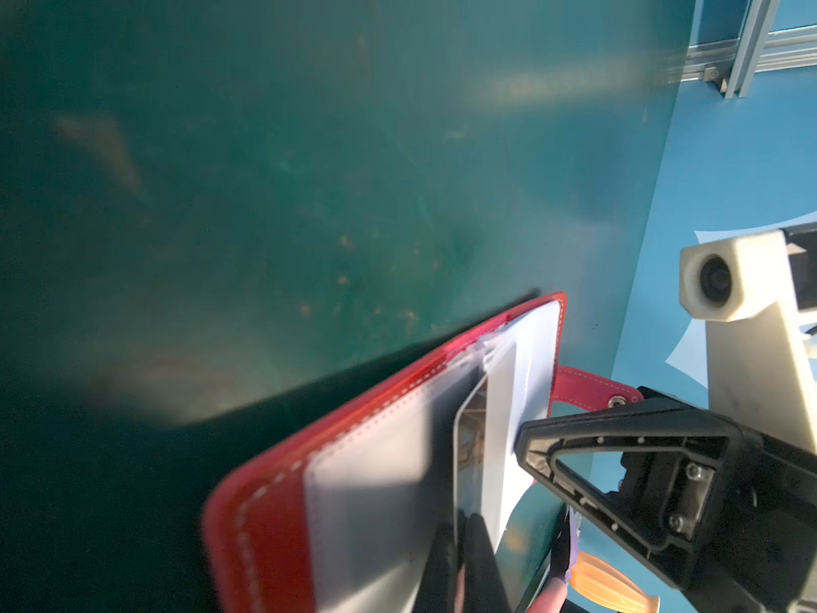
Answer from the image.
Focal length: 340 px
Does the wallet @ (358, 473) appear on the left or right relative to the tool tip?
left

